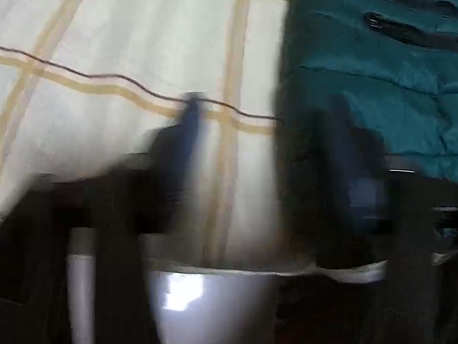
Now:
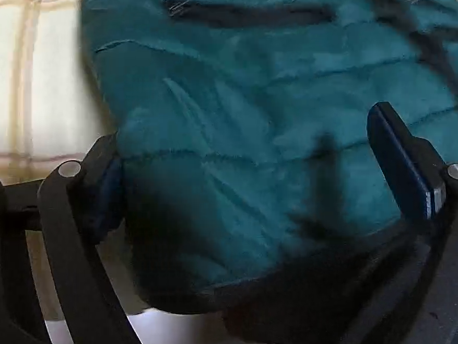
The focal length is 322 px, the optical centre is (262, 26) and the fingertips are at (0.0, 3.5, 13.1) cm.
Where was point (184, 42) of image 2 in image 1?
[382, 49]
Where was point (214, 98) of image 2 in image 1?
[402, 97]
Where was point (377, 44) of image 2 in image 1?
out of view
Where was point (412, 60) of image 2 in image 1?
out of view
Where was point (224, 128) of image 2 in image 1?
[409, 120]
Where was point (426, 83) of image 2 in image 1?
out of view
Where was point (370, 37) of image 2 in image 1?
out of view
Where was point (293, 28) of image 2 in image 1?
[457, 54]
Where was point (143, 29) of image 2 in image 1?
[352, 33]
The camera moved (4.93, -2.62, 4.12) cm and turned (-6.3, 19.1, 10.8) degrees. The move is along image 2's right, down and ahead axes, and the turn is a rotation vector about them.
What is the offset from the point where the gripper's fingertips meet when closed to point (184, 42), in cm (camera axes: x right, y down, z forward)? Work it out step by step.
In image 1: (382, 49)
Lens distortion: too large to triangulate
Estimated depth ≈ 15.2 cm
Right of the camera = (x − centre x) × depth ÷ focal length = (184 − 262) × 15.2 ÷ 322 = -3.7 cm
Down from the camera = (y − centre y) × depth ÷ focal length = (42 − 26) × 15.2 ÷ 322 = 0.8 cm
Offset = (right, down, depth) − fingertips = (-3.7, 0.8, 15.2) − (0.0, 3.5, 13.1) = (-3.7, -2.7, 2.1) cm
Between the fingers? no
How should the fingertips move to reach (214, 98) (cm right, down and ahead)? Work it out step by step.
In image 1: (402, 97)
Lens distortion: too large to triangulate
Estimated depth ≈ 13.6 cm
Right of the camera = (x − centre x) × depth ÷ focal length = (214 − 262) × 13.6 ÷ 322 = -2.0 cm
Down from the camera = (y − centre y) × depth ÷ focal length = (98 − 26) × 13.6 ÷ 322 = 3.0 cm
Offset = (right, down, depth) − fingertips = (-2.0, 3.0, 13.6) − (0.0, 3.5, 13.1) = (-2.0, -0.5, 0.5) cm
Between the fingers? maybe
